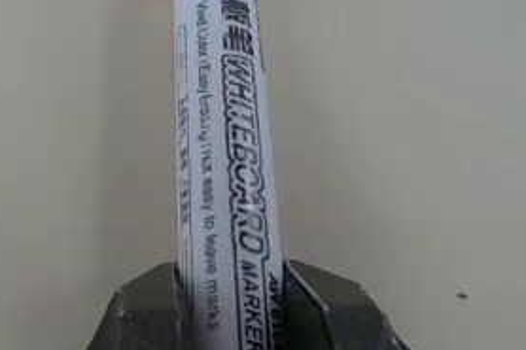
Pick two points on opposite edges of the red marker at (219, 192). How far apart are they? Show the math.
Physical span ~ 1.3 cm
Edges: (179, 195), (275, 188)
Span in pixels = sqrt((275 - 179)**2 + (195 - 188)**2) = 96 px
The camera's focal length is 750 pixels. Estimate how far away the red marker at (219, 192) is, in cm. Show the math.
Depth = focal length * physical span / span in pixels = 750 * 1.3 / 96 = 10.2 cm
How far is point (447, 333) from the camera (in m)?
0.101
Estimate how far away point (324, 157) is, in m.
0.113
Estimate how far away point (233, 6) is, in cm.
11.3
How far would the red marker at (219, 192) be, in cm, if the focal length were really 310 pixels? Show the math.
Depth = focal length * physical span / span in pixels = 310 * 1.3 / 96 = 4.2 cm
